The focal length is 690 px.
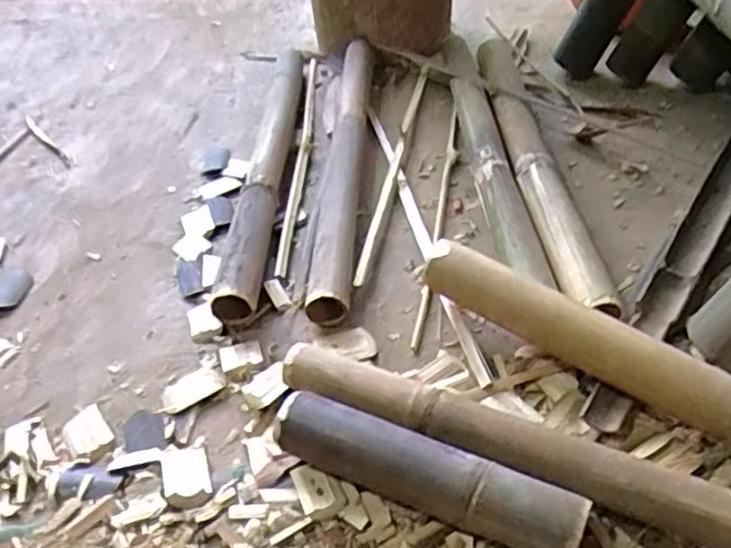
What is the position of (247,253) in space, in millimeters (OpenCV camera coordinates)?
(-136, -23, 791)

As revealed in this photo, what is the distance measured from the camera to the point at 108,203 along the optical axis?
0.97 metres

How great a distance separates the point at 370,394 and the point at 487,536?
0.16m

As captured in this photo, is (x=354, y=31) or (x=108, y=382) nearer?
(x=108, y=382)

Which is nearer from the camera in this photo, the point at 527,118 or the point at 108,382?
the point at 108,382

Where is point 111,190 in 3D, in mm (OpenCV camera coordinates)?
(-370, -122, 994)

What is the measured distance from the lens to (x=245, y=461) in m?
0.64

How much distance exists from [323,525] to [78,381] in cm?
32.4

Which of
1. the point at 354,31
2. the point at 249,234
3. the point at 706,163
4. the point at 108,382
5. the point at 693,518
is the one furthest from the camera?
the point at 354,31

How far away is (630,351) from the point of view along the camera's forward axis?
61.4cm

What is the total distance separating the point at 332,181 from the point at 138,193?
28.6cm

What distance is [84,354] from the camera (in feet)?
2.46

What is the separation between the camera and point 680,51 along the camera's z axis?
1048mm

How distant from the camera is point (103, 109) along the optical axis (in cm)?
118.3

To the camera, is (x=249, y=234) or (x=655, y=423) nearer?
(x=655, y=423)

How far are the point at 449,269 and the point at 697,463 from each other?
28.0 cm

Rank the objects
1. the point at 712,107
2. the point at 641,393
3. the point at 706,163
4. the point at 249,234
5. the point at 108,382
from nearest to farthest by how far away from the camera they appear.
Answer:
1. the point at 641,393
2. the point at 108,382
3. the point at 249,234
4. the point at 706,163
5. the point at 712,107

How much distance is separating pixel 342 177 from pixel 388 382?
1.255ft

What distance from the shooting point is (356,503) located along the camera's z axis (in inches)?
23.09

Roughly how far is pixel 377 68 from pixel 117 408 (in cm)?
74.5

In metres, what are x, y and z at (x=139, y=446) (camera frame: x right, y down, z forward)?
(-0.216, 0.165, 0.653)

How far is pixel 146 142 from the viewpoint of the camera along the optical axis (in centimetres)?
110.5

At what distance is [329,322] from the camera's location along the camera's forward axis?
2.499 feet
